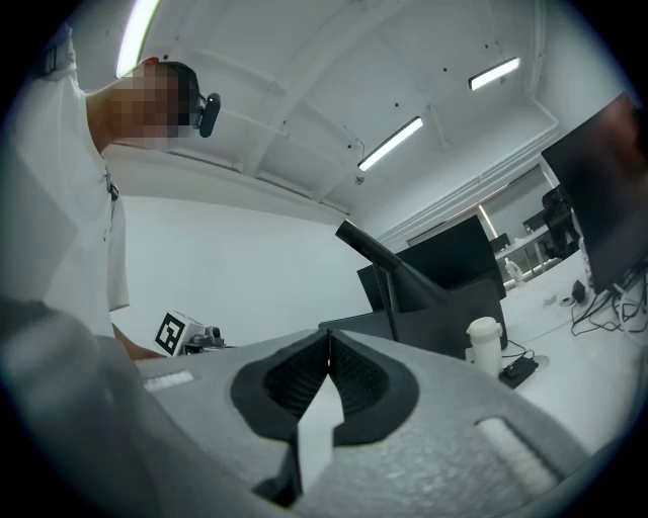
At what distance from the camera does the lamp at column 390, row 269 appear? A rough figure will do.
1 foot

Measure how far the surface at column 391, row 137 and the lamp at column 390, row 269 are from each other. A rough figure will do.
8 feet

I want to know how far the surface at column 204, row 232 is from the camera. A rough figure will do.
4 feet

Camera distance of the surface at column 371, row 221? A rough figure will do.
12 feet

